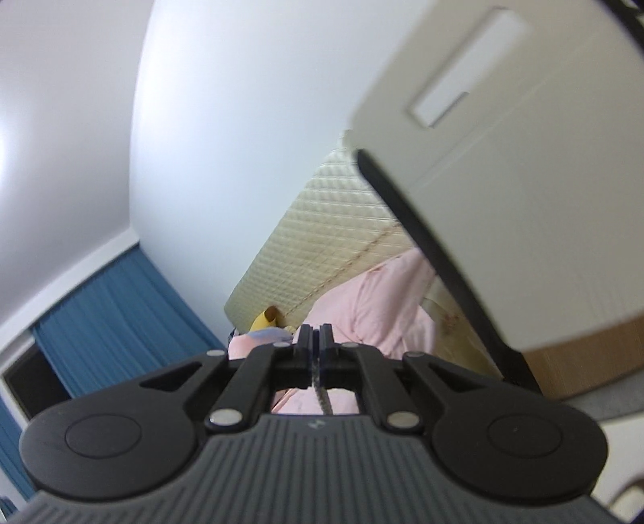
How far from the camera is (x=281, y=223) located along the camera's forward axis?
135.5 cm

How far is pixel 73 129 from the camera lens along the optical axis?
1.487 metres

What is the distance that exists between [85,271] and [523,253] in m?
3.653

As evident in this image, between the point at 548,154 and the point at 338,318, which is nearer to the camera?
the point at 548,154

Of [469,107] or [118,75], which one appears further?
[118,75]

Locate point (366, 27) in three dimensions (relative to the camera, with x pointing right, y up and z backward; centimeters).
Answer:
(17.3, 77.4, -76.9)

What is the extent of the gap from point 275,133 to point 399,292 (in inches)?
34.14

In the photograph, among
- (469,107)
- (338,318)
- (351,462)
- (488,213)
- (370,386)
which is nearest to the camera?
(351,462)

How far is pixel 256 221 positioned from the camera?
61.82 inches

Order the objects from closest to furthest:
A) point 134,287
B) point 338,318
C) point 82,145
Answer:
1. point 338,318
2. point 82,145
3. point 134,287

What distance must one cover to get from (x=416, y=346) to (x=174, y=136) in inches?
71.09

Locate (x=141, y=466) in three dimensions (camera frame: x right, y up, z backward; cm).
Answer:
(-3.2, -3.8, -3.8)

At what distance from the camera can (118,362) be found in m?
2.490

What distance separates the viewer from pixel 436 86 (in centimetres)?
23.0

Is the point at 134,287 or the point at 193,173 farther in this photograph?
the point at 134,287

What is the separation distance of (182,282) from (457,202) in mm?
2850

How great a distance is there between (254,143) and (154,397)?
55.11 inches

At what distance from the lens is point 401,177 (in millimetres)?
311

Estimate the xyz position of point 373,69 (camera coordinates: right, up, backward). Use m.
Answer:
(0.197, 0.635, -0.842)

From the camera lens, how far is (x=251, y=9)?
3.044ft

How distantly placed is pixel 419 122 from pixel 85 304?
3.521 meters

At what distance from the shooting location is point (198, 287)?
8.294ft

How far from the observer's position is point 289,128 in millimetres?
1164
